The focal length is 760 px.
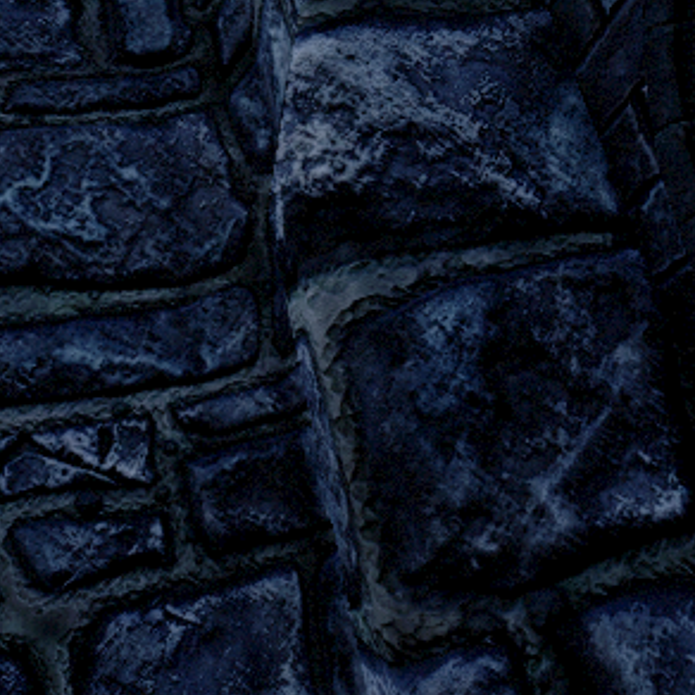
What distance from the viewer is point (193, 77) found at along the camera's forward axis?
3346 mm

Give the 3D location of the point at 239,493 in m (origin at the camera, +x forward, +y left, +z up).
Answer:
(2.89, 0.38, -0.52)

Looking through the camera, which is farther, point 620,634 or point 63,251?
point 63,251

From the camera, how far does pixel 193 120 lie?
3.30 meters

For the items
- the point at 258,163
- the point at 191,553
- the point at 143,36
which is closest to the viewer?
the point at 191,553

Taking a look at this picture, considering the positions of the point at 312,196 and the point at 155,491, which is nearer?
the point at 312,196

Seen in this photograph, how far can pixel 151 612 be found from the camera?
275 centimetres

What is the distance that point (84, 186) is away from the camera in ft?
10.4

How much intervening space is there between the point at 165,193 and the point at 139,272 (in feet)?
1.21

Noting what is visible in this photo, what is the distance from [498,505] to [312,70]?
101 centimetres

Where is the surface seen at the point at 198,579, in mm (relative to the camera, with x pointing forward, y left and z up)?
(2805, 500, -793)

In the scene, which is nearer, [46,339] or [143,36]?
[46,339]

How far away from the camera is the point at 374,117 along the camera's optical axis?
1.61 m

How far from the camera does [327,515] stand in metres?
2.73

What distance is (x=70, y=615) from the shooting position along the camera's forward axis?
2.71 meters

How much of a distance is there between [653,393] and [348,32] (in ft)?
3.42

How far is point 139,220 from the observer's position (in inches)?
125

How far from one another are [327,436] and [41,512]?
159 cm

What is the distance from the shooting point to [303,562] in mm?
2784

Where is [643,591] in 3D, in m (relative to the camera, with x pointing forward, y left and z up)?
(1.39, -0.55, -0.44)

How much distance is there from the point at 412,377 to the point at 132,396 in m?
1.76

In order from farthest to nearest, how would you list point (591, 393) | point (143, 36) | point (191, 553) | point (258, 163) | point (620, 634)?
point (143, 36) → point (258, 163) → point (191, 553) → point (591, 393) → point (620, 634)

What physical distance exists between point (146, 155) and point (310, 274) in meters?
1.99
